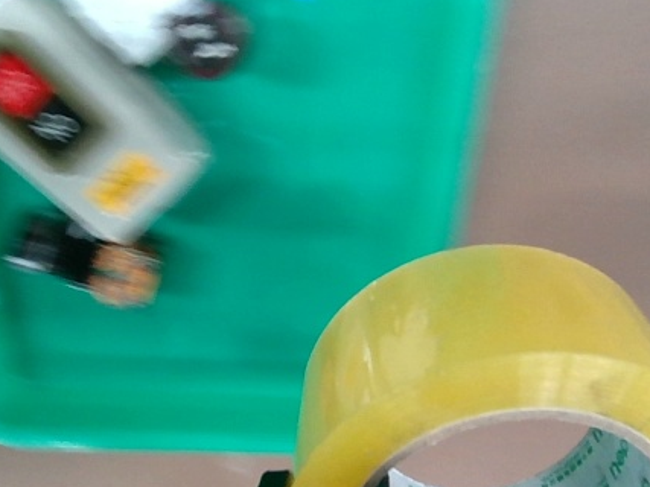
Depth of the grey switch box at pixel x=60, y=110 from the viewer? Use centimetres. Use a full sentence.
The distance from the camera to the grey switch box at pixel x=60, y=110 is 24 centimetres.

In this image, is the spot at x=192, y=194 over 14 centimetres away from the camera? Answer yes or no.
yes

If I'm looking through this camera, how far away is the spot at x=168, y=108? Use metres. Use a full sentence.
The depth of the spot at x=168, y=108 is 0.27 metres.

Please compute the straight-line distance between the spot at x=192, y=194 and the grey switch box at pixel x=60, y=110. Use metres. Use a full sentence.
In the real scene, the spot at x=192, y=194 and the grey switch box at pixel x=60, y=110 are separated by 0.08 metres, point to point.

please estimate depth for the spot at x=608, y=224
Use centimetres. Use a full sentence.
Along the camera's viewing axis, the spot at x=608, y=224 is 33 centimetres out.

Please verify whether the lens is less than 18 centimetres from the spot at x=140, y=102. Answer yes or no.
no

